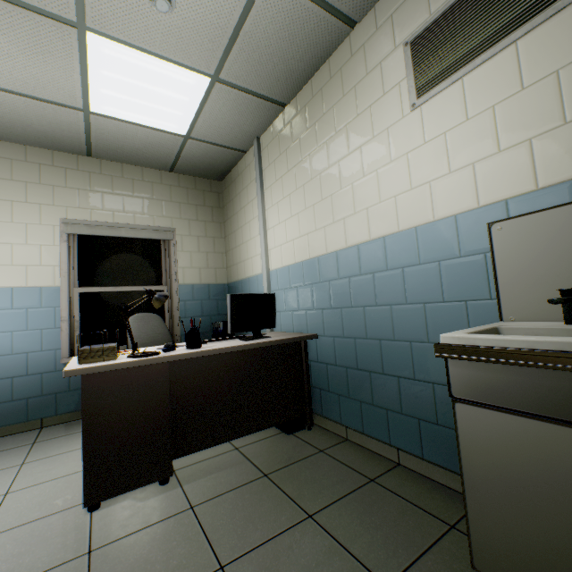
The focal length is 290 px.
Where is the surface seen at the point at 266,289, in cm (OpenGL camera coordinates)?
(-23, -4, -343)

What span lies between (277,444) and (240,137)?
342 centimetres

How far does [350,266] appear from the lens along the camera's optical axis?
7.72 feet

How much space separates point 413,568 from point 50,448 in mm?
3121

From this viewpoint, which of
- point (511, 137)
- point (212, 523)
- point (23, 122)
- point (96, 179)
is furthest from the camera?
point (96, 179)

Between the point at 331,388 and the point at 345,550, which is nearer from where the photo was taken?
the point at 345,550

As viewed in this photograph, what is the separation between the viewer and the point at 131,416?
1.87 meters

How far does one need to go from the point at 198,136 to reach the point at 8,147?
2191 mm

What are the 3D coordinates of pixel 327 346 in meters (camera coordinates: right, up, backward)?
(0.38, -0.55, -2.61)

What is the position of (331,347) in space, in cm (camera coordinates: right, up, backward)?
(41, -55, -257)

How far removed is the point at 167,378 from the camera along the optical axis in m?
2.01

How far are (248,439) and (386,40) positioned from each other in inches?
130

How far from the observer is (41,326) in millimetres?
3324

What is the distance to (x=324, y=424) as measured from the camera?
2635 mm

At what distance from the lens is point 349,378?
7.82 feet

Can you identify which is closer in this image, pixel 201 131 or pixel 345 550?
pixel 345 550

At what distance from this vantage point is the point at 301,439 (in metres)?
2.47

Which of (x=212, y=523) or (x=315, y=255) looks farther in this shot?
(x=315, y=255)

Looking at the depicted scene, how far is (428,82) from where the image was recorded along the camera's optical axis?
1762 mm

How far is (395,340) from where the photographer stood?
2.01m

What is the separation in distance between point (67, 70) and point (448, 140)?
3076mm

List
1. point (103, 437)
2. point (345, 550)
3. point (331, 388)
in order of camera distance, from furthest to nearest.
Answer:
point (331, 388)
point (103, 437)
point (345, 550)

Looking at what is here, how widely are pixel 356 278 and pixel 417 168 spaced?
882 millimetres
